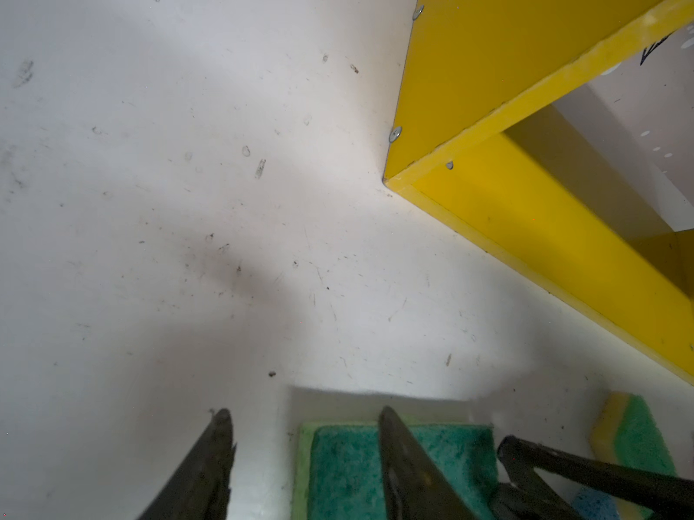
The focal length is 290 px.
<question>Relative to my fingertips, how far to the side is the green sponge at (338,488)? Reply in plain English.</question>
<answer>Probably 1.4 centimeters to the right.</answer>
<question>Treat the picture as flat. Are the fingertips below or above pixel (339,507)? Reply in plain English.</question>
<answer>In the picture, the fingertips are above pixel (339,507).</answer>
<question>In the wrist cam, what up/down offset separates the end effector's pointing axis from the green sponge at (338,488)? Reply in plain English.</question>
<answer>Around 4.6 centimeters down, I think.</answer>
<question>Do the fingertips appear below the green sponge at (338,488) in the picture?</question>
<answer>No.</answer>
